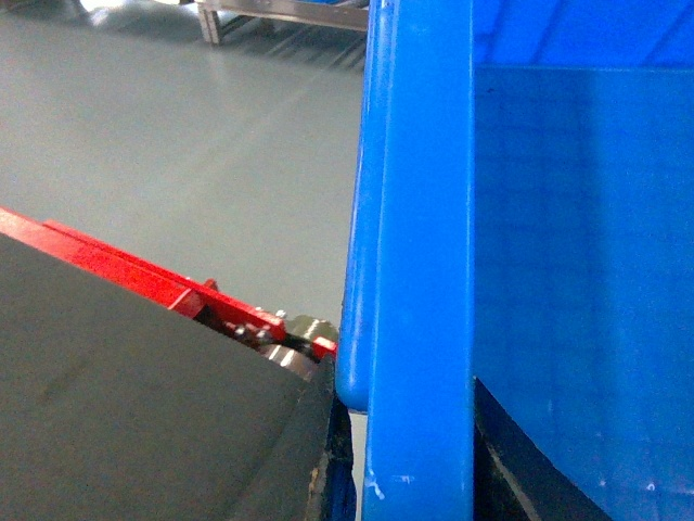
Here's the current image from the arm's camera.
I want to know how far the point at (419, 270) is from the point at (131, 270).
Answer: Roughly 509 millimetres.
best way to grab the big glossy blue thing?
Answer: grip it by the raised edge
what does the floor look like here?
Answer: It's a plain, smooth grey floor.
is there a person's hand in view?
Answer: no, none visible
Is the point at (131, 270) nearer the camera than the spot at (572, 348), or is it the reverse?
Answer: It's the spot at (572, 348).
